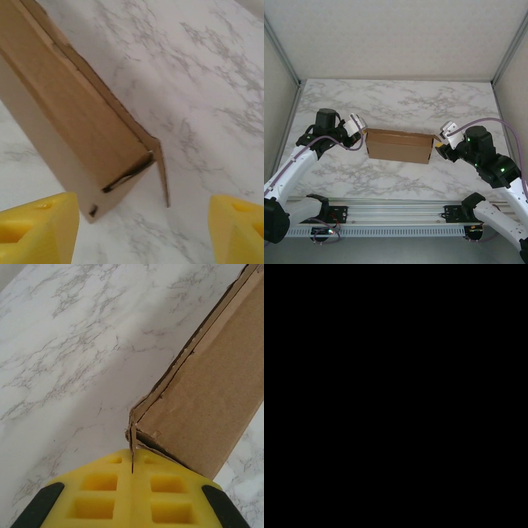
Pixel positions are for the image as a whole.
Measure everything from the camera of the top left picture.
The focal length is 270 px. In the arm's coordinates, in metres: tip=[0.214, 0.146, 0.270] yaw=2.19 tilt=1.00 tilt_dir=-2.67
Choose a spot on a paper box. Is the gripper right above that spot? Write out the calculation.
Paper box: pixel (42, 82)
Where the gripper would land: (92, 248)
Error right in the picture ≈ -0.065 m
Error up in the picture ≈ 0.112 m
Picture right, in the arm's axes = (cos(yaw), sin(yaw)) = (cos(2.19), sin(2.19)) = (-0.580, 0.814)
Picture up, in the arm's axes = (-sin(yaw), cos(yaw)) = (-0.814, -0.580)
Move = error right · picture right + error up · picture up = -0.065 · (-0.580, 0.814) + 0.112 · (-0.814, -0.580) = (-0.053, -0.118) m
Target = tip + move = (0.214, 0.146) + (-0.053, -0.118) = (0.161, 0.028) m
Distance to move = √((-0.053)² + (-0.118)²) = 0.129 m
Lined up (within 0.02 m)? 0.129 ≥ 0.02, so no
